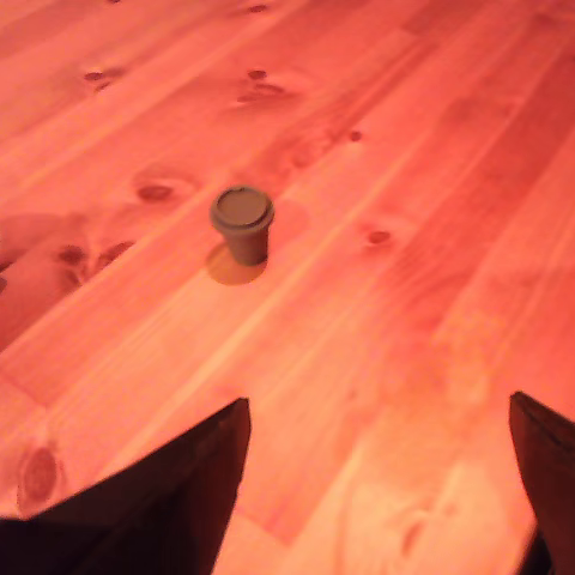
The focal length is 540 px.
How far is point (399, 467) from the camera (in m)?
0.26
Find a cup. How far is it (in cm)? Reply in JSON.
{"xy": [241, 212], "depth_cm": 30.1}
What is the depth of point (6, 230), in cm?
33.9
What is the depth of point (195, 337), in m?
0.30
